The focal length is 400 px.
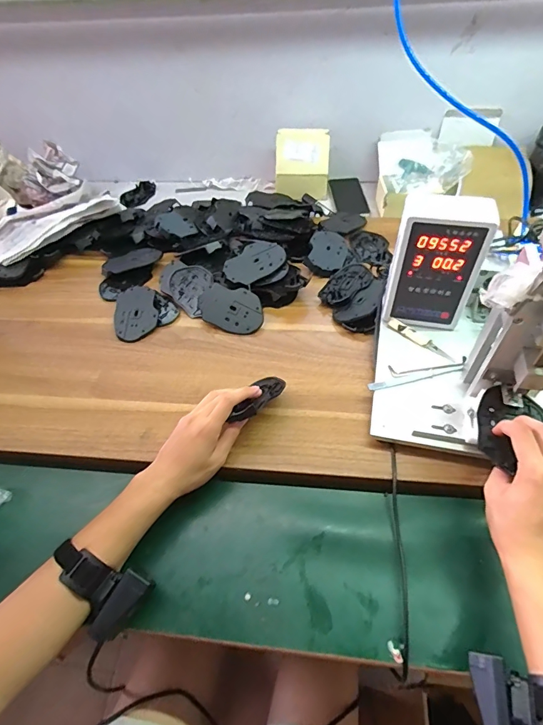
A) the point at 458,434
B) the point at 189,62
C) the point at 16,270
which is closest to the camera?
the point at 458,434

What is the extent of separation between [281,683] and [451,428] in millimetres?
409

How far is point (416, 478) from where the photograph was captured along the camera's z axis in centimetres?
49.2

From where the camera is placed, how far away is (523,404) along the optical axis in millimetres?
469

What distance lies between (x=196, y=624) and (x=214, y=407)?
0.762 ft

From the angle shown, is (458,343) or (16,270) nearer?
(458,343)

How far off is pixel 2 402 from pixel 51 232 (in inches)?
14.66

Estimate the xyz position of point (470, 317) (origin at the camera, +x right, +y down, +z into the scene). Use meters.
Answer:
(0.313, -0.070, 0.635)

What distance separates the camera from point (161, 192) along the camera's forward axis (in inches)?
41.16

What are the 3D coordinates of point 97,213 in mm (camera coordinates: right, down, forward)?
(-357, -305, 818)

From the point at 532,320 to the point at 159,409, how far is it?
0.464 m

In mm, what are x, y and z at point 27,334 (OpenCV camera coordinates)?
(-411, -47, 667)

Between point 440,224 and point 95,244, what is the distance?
25.08 inches

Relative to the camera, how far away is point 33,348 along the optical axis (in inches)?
25.44

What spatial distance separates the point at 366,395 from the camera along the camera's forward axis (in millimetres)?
567

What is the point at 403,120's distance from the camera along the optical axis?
0.921 meters

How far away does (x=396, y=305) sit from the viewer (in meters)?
0.605

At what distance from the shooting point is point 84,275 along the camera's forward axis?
2.487 feet

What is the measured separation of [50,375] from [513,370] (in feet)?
2.054

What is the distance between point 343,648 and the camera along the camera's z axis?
409mm

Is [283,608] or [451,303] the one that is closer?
[283,608]

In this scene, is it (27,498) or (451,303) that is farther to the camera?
(451,303)

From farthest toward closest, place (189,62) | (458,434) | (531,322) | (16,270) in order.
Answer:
(189,62)
(16,270)
(458,434)
(531,322)
